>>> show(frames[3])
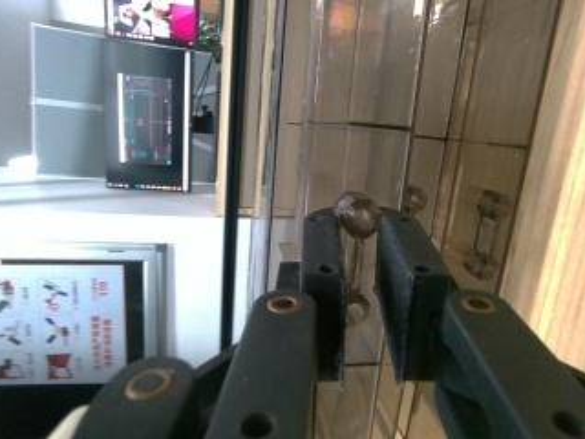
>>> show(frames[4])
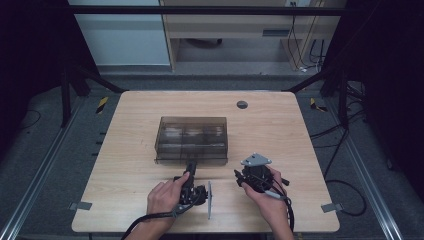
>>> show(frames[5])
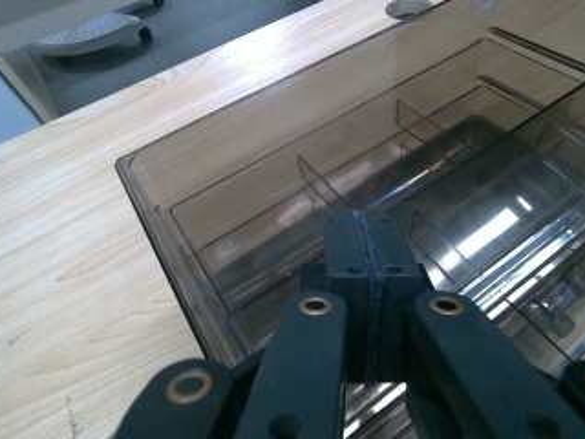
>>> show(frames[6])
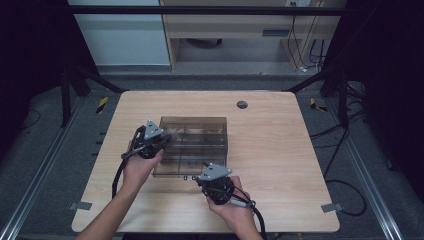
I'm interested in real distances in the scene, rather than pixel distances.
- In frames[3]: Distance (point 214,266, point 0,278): 0.70 metres
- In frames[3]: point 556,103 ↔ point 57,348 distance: 1.70 metres
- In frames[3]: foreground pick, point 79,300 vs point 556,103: point 556,103
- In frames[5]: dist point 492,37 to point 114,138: 0.30 metres
